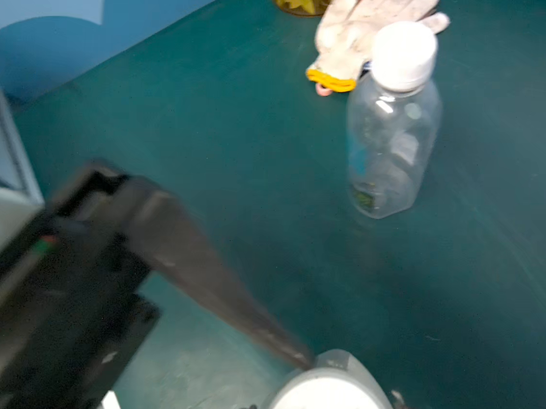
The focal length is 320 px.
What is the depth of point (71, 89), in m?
0.456
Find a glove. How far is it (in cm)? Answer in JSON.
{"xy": [351, 22], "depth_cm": 43.4}
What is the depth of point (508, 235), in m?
0.327
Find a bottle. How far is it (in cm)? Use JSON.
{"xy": [393, 104], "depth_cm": 22.1}
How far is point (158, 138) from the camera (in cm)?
40.8
